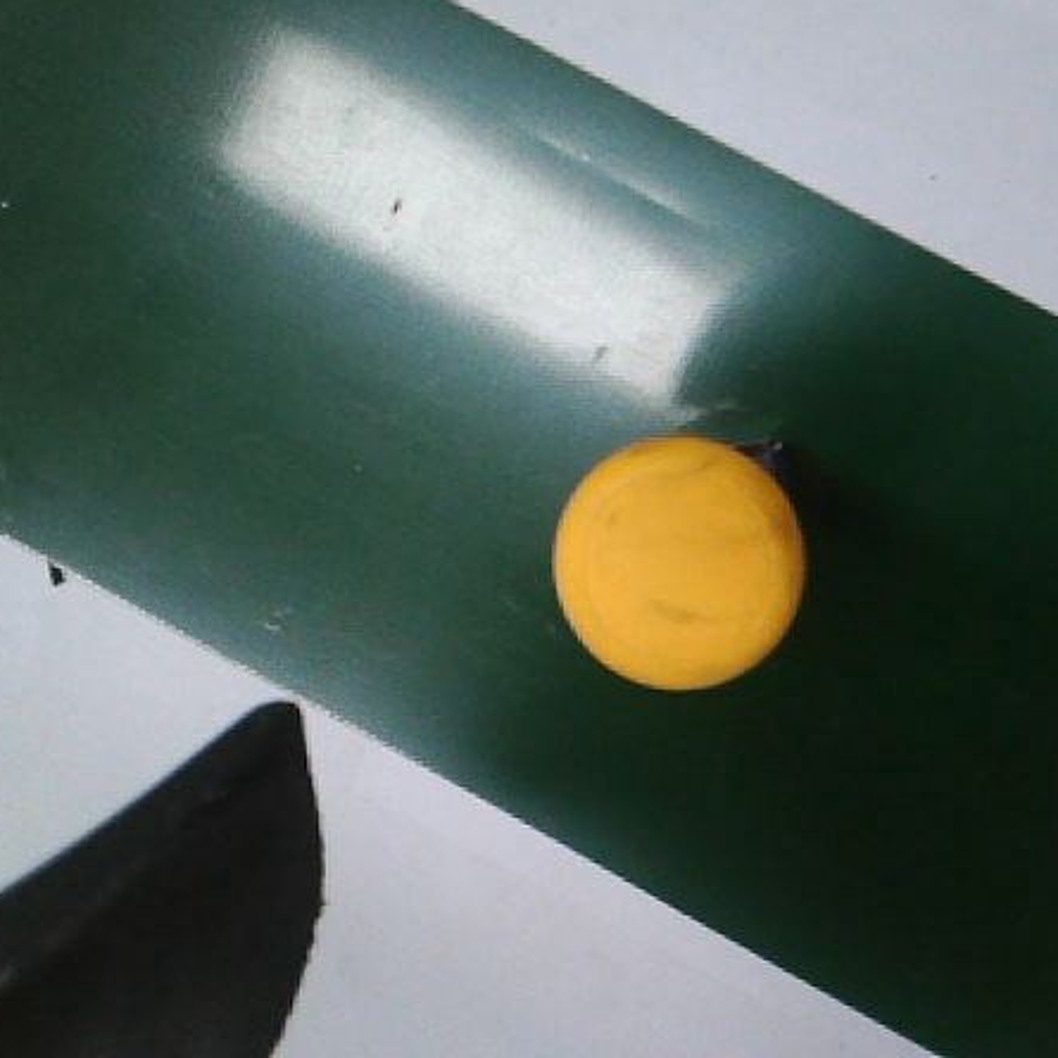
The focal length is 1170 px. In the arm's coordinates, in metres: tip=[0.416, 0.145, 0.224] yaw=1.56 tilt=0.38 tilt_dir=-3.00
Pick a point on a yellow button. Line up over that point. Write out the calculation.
Yellow button: pixel (678, 545)
Where the gripper would land: (742, 621)
Gap right in the image ≈ -0.005 m
Gap up in the image ≈ 0.021 m
Image right, in the arm's axes = (cos(yaw), sin(yaw)) = (cos(1.56), sin(1.56)) = (0.011, 1.000)
Image up, in the arm's axes = (-sin(yaw), cos(yaw)) = (-1.000, 0.011)
Move = gap right × image right + gap up × image up = -0.005 × (0.011, 1.000) + 0.021 × (-1.000, 0.011) = (-0.021, -0.005) m
Target = tip + move = (0.416, 0.145) + (-0.021, -0.005) = (0.395, 0.140) m
Distance to move = √((-0.021)² + (-0.005)²) = 0.022 m
Lined up to begin with (within 0.02 m)? 0.022 ≥ 0.02, so no
